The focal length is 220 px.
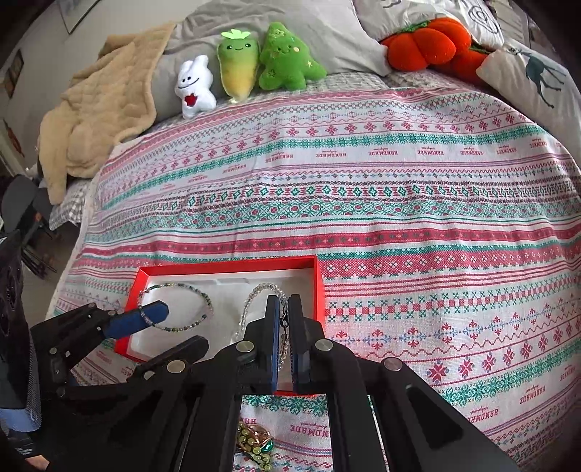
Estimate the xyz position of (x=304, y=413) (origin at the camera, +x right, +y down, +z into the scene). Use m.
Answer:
(0.015, 0.125, 0.132)

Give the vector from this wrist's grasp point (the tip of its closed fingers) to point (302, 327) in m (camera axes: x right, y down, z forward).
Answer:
(0.007, -0.001, -0.037)

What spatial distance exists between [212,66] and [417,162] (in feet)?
1.865

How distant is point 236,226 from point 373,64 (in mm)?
590

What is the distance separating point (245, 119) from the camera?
33.8 centimetres

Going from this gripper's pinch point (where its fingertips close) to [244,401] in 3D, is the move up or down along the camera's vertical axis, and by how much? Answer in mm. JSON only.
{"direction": "down", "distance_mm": 89}

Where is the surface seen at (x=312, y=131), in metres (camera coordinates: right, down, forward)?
(0.040, -0.164, 0.291)

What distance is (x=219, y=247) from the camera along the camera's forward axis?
24.6cm

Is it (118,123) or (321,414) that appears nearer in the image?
(321,414)

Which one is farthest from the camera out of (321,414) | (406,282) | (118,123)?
(118,123)

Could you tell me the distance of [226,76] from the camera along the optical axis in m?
0.425

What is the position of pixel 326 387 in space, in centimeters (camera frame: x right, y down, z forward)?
(1.5, 4.9, 6.5)

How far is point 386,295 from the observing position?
0.175 m

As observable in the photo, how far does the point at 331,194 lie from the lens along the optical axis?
0.237 m

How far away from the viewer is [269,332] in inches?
3.47

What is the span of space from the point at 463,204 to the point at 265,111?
324mm

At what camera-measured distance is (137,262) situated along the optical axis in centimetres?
25.8

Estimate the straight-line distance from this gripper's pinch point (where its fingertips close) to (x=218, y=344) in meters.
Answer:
0.068

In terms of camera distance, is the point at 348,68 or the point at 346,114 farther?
the point at 348,68

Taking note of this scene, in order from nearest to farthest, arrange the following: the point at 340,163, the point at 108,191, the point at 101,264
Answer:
the point at 340,163 → the point at 101,264 → the point at 108,191

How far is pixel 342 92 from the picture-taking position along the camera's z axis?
303 mm

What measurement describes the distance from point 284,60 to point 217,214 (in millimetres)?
412

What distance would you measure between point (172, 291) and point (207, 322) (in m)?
0.053

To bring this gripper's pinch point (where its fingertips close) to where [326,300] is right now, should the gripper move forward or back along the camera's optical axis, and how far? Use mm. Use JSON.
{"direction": "forward", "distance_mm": 59}

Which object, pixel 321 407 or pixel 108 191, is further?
pixel 108 191

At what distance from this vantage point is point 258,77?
1.507 feet

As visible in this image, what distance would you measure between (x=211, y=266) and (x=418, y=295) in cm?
17.4
